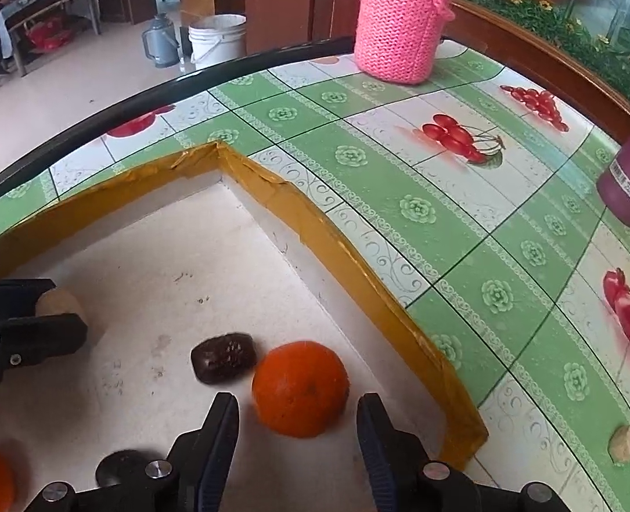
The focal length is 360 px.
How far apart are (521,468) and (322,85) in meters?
0.308

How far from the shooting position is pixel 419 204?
208mm

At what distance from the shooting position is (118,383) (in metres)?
0.129

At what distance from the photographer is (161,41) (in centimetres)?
177.8

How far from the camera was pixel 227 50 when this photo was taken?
1.508 meters

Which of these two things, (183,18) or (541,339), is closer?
(541,339)

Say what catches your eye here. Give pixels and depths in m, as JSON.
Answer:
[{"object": "dark brown date", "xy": [222, 357], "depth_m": 0.126}, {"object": "orange", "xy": [300, 389], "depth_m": 0.110}]

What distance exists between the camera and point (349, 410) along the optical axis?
13.2 centimetres

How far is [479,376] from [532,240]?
0.363 feet

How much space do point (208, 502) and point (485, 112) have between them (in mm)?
365

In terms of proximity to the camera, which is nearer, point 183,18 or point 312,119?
point 312,119

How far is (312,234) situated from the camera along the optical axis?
5.58 inches

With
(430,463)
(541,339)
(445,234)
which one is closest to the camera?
(430,463)

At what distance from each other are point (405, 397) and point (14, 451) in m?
0.178

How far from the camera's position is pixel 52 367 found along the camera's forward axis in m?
0.128

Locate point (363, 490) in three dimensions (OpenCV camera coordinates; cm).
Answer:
(2.0, 8.8, 11.4)

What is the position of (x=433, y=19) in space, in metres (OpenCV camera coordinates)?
(0.103, -0.208, 0.247)

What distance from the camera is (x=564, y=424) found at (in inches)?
5.32
